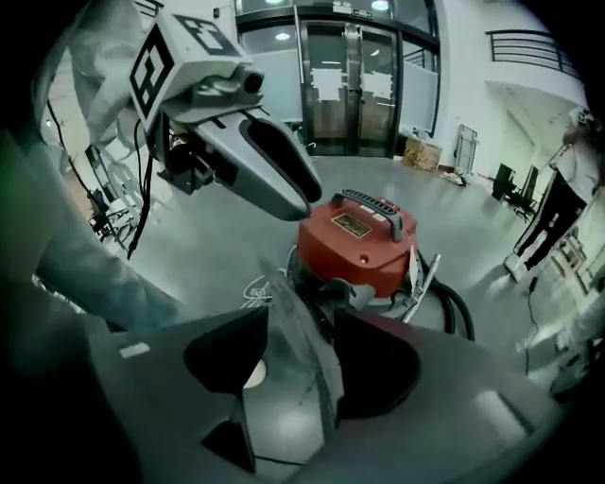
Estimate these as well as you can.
* **the point at (328,188) observed depth:** 1400 mm.
* **Euclidean the point at (169,229)–the vacuum cleaner at (359,240):** 1623 mm.
